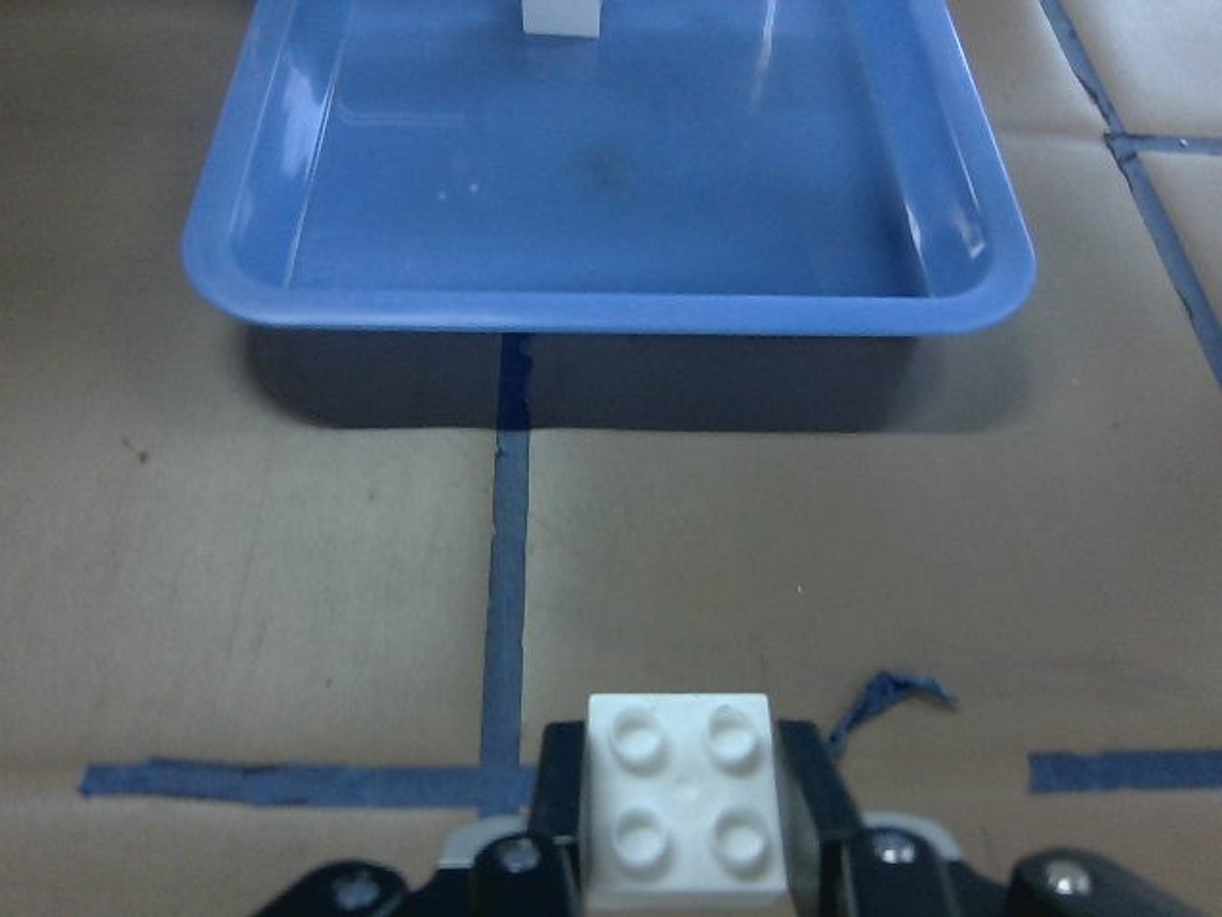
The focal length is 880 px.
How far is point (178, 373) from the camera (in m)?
0.28
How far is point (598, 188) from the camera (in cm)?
33.0
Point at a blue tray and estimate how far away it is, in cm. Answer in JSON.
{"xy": [722, 167], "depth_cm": 33.9}
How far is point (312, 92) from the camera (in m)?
0.34
